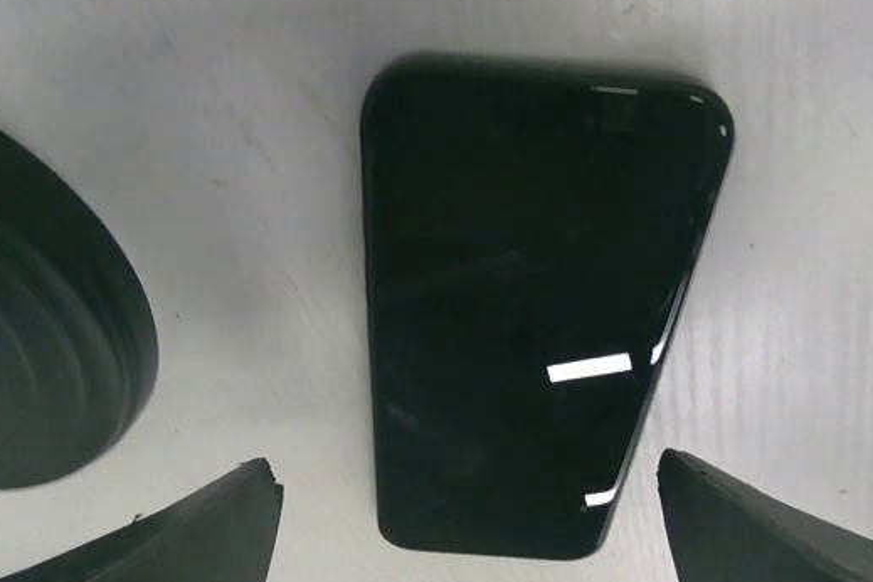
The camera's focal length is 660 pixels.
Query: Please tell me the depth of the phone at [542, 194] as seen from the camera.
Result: 13.3 cm
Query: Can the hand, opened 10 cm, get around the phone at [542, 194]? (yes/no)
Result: yes
